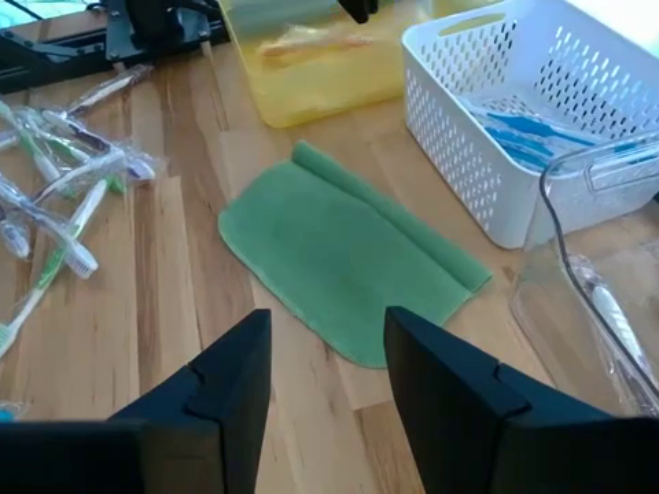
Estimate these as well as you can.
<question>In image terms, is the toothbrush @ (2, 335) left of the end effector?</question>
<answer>Yes</answer>
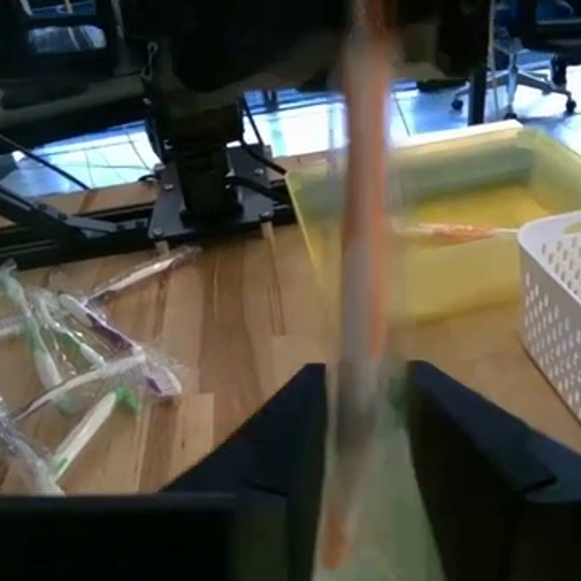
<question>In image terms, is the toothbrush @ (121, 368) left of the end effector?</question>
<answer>Yes</answer>
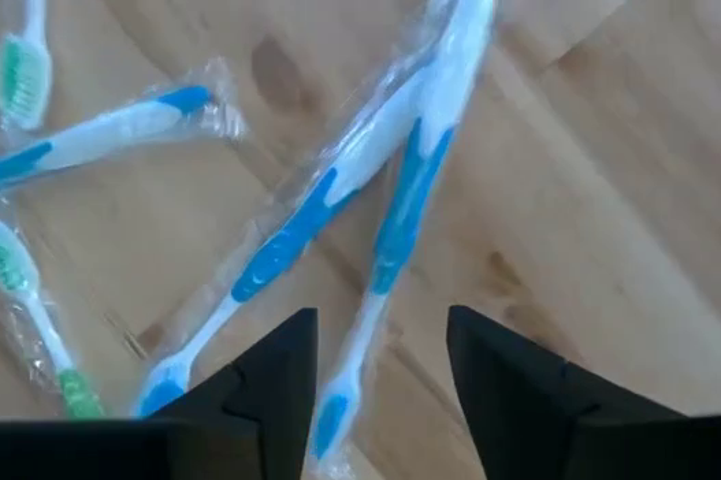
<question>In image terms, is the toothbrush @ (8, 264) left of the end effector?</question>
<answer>Yes</answer>
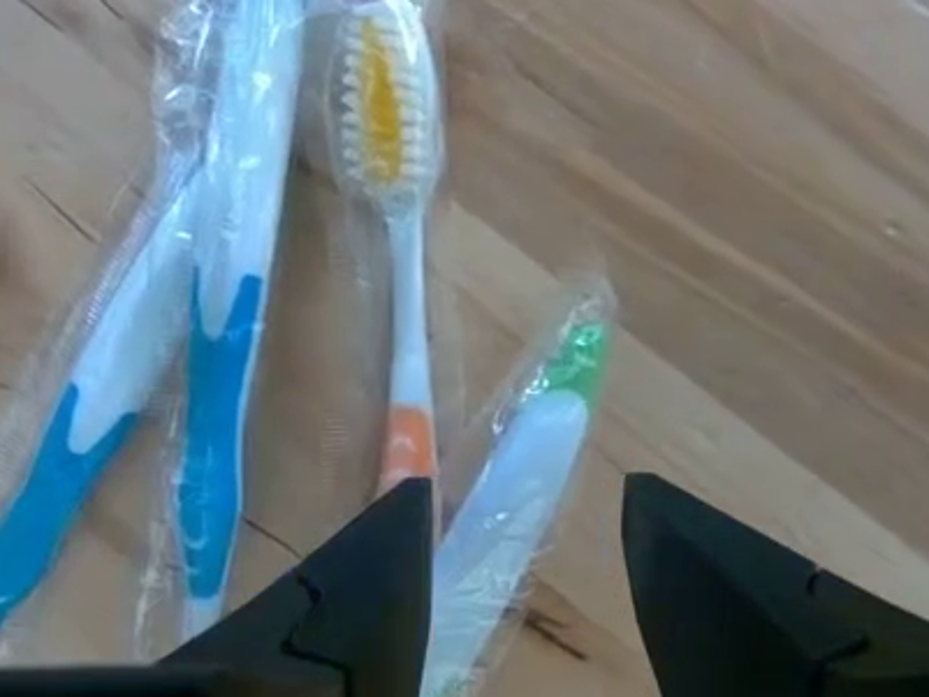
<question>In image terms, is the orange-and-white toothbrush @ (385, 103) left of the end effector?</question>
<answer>Yes</answer>
